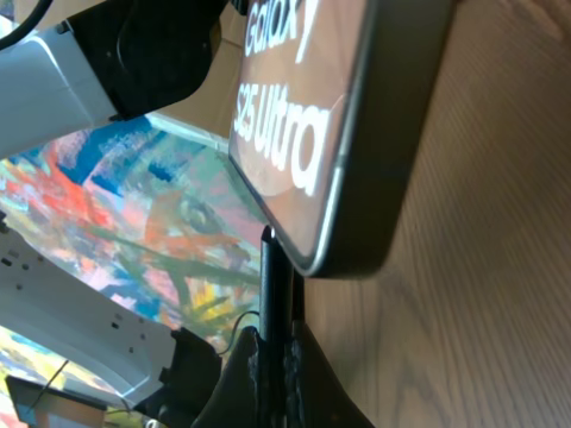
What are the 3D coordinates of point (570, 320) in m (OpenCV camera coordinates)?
(0.138, 0.052, 0.195)

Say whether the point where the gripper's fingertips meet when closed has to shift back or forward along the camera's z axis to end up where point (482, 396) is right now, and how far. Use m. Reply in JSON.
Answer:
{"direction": "forward", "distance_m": 0.130}

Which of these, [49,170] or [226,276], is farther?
[226,276]

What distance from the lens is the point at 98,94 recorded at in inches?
8.33

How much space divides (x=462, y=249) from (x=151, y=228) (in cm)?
89.2

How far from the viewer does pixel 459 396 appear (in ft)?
0.786

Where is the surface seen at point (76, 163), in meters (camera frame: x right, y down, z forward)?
(-0.498, -0.121, 0.889)

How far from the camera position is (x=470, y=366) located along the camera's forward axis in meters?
0.239

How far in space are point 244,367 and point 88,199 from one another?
40.23 inches

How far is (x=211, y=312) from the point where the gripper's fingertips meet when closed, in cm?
122.9

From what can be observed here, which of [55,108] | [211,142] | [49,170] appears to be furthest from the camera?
[49,170]

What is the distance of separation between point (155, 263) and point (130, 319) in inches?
31.97

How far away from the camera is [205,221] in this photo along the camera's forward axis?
1004mm

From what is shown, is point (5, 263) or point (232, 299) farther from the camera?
point (232, 299)

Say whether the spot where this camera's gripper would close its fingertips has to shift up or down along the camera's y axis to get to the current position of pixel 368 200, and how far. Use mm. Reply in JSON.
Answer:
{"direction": "up", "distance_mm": 36}

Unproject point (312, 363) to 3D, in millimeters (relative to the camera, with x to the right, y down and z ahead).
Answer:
(5, 28, 72)

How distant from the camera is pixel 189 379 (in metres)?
0.360

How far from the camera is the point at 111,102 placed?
0.704 ft

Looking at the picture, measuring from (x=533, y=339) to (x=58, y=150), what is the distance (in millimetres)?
957

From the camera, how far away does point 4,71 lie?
0.203 meters

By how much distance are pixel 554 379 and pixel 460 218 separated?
12.4 cm

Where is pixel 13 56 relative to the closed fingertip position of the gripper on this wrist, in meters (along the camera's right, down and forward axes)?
(-0.143, -0.121, 0.105)

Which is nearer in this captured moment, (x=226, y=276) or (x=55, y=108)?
(x=55, y=108)

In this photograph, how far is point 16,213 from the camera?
1.003m

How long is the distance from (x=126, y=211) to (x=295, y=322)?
99.0cm

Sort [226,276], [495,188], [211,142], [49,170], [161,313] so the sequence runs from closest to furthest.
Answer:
[495,188]
[211,142]
[49,170]
[226,276]
[161,313]

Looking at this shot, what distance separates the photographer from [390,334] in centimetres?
32.3
